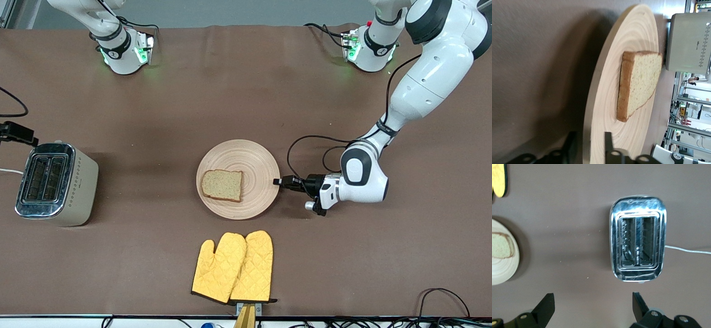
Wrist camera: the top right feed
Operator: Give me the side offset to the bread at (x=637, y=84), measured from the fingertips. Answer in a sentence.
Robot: The lateral shift required before the jaws line up with the bread at (x=637, y=84) is 7cm right.
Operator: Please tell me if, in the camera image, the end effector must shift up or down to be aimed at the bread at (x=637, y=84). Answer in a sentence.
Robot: In the camera picture, the vertical way to aim at the bread at (x=637, y=84) is up.
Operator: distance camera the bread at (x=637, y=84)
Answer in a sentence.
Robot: The camera is separated from the bread at (x=637, y=84) by 28cm.
